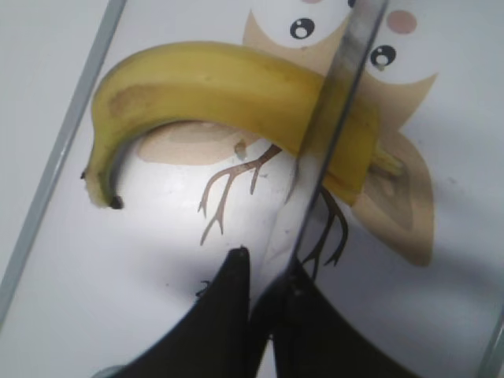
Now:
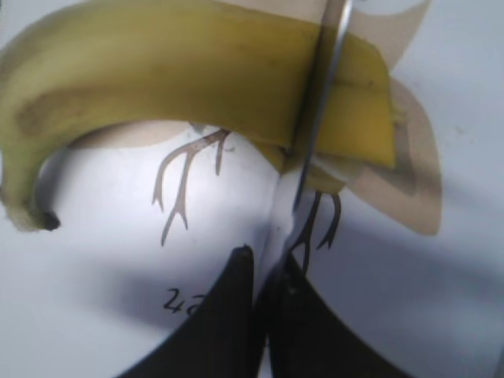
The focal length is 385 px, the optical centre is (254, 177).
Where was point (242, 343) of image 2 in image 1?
on the gripper
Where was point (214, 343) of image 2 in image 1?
on the gripper
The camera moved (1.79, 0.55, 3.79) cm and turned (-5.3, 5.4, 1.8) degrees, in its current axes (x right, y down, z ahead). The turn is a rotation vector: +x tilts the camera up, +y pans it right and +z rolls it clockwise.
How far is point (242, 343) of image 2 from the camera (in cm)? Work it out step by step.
In image 1: it moves with the camera, so can't triangulate
Depth ≈ 7.2 cm
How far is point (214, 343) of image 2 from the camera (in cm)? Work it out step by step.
In image 1: it moves with the camera, so can't triangulate
Depth ≈ 7.1 cm
